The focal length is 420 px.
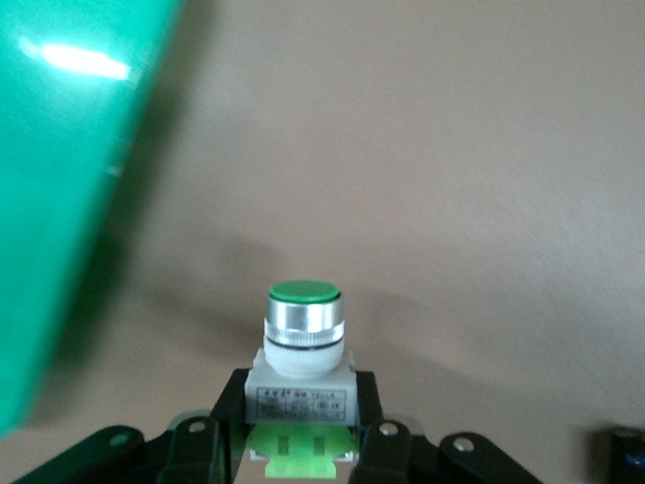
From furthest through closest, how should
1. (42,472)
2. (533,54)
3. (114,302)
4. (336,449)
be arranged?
(114,302)
(533,54)
(336,449)
(42,472)

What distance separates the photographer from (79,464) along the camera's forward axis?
0.098 m

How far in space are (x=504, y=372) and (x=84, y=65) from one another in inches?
9.91

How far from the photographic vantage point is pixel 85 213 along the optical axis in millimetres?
181

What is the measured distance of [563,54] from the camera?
0.622ft

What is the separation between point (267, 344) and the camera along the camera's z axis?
14.2cm

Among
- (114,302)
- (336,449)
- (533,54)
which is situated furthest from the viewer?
(114,302)

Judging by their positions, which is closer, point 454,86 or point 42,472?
point 42,472

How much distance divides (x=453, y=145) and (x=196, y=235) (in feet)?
0.426

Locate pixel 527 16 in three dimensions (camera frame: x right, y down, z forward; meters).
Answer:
(0.092, -0.101, 0.188)

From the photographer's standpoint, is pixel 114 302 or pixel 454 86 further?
pixel 114 302

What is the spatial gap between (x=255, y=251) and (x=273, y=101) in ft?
0.235

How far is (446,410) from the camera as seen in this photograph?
0.705ft

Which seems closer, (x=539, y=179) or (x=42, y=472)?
(x=42, y=472)

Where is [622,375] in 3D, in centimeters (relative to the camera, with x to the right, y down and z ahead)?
(15.2, 6.8, 20.9)

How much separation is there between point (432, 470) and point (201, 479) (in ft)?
0.187

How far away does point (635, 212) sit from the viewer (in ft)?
0.648

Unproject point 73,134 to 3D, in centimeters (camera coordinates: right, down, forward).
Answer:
(-11.8, -5.1, 20.3)

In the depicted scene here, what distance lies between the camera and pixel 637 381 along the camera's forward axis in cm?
20.9

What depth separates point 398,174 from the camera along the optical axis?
0.200 meters

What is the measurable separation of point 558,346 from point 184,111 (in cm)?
21.5

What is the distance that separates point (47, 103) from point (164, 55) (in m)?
0.061

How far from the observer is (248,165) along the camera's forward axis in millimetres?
203
